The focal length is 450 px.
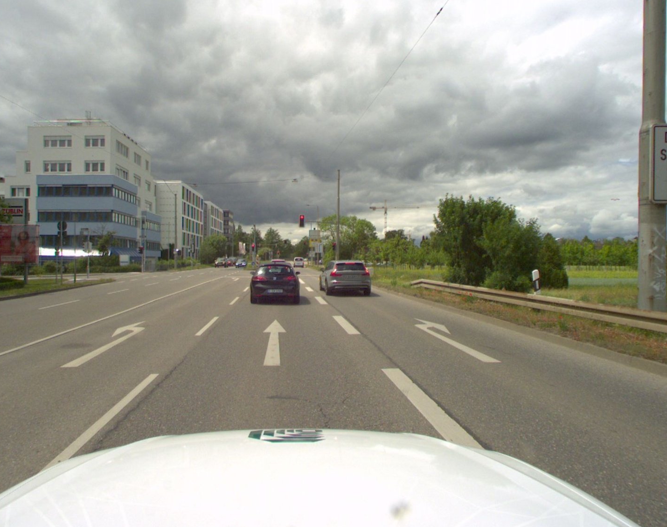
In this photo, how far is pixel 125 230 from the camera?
66897mm

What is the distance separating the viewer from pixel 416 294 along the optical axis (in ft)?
56.4

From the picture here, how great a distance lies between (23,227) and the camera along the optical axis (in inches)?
1284

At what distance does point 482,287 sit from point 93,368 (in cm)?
1055

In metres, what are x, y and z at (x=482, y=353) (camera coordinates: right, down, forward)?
(2.28, 1.39, 7.45)

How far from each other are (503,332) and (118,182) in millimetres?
66262

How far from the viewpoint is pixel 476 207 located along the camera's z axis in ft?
49.5

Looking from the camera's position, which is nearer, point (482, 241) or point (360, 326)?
point (360, 326)

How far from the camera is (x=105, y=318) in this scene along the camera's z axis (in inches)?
453

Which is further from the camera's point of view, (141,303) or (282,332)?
(141,303)

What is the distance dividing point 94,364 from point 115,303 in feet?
33.0

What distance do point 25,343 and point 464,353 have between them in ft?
25.8

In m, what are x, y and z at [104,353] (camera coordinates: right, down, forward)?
(-3.84, 1.48, 7.14)

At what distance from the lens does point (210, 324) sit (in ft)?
34.6

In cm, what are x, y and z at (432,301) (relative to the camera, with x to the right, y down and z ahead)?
(304, 119, 1500)

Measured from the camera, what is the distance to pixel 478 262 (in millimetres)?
16681

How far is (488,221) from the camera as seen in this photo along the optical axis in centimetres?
1322

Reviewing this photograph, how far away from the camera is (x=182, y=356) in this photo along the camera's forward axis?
7.02 meters

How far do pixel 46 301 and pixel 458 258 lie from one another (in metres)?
15.9

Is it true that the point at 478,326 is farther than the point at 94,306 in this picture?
No

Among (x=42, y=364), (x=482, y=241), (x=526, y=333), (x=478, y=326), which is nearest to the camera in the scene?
(x=42, y=364)

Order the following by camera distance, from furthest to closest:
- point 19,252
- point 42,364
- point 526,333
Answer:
point 19,252
point 526,333
point 42,364

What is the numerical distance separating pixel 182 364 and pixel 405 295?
498 inches
